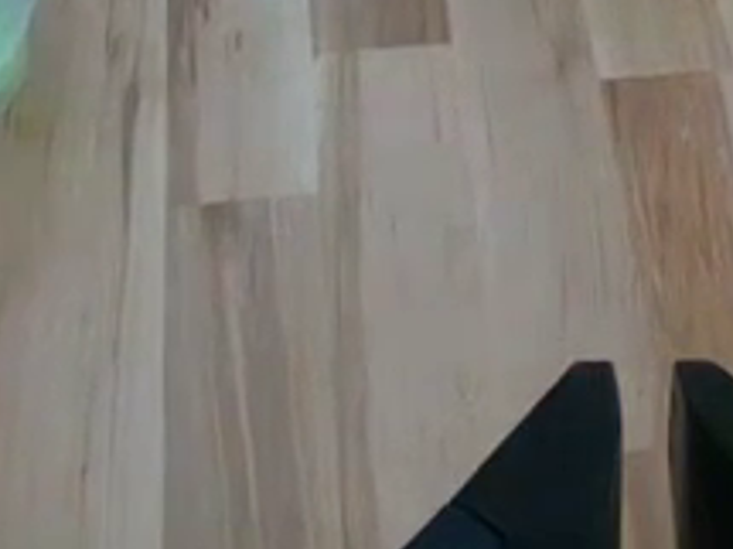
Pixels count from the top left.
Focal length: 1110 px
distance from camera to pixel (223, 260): 320 millimetres.
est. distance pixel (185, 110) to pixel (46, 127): 40 millimetres.
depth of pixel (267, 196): 328 millimetres.
